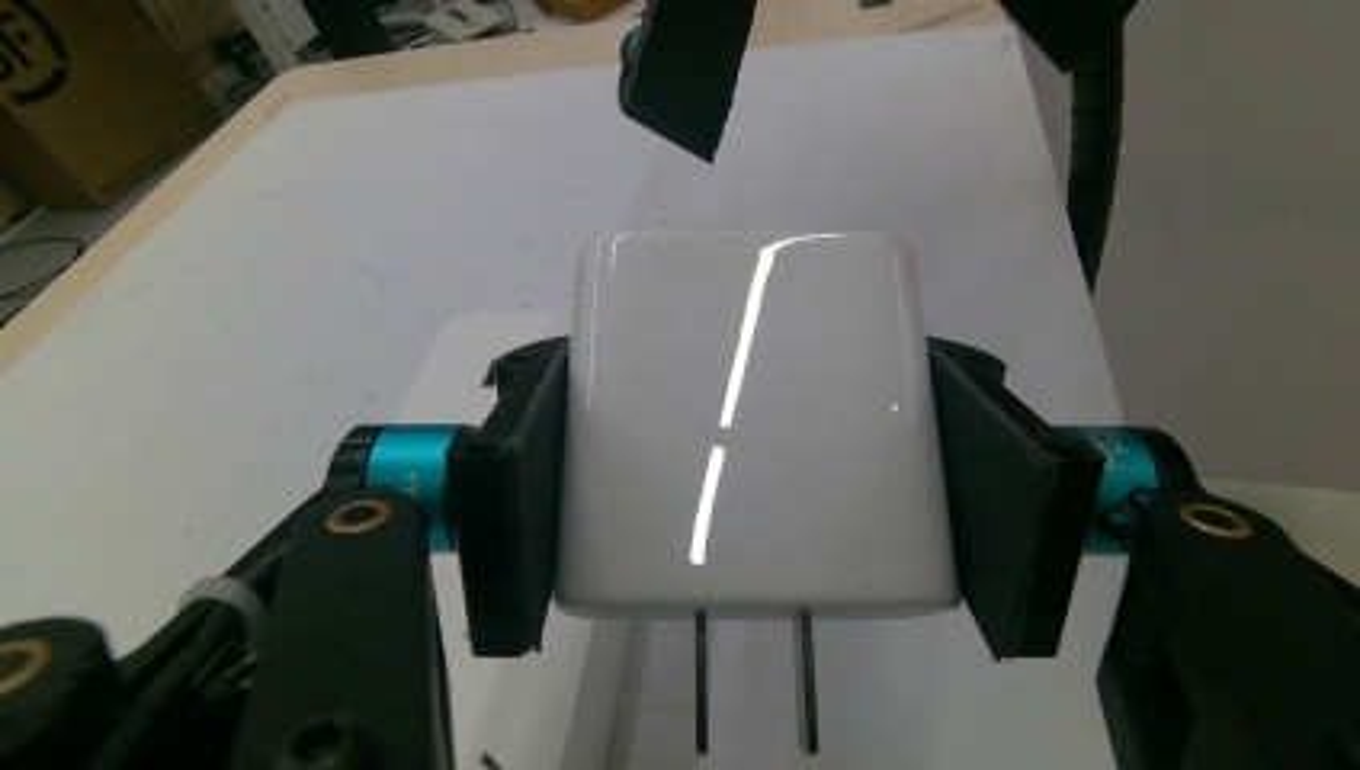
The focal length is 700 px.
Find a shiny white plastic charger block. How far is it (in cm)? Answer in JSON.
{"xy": [752, 495], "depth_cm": 9.1}
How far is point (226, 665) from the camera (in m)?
0.065
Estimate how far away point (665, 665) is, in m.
0.192
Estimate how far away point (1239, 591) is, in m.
0.061
